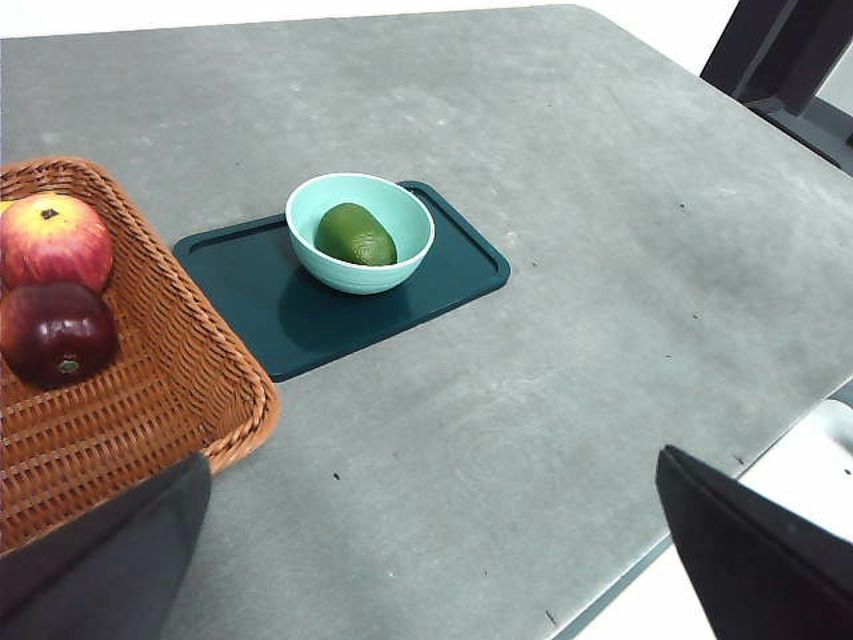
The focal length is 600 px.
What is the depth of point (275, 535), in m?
0.37
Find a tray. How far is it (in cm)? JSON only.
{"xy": [297, 323], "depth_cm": 47.7}
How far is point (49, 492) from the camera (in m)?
0.34
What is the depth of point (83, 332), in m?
0.36
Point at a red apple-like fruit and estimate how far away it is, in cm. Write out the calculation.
Position in the image: (57, 327)
Edges: (58, 283), (58, 386)
Apparent size = 386 - 283 = 103 px
Real size ≈ 6.3 cm
Depth = focal length * real size / apparent size = 600 * 6.3 / 103 = 36.7 cm
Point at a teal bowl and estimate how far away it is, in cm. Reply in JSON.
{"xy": [404, 216], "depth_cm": 53.3}
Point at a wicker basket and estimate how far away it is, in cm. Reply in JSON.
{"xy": [184, 390], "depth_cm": 40.1}
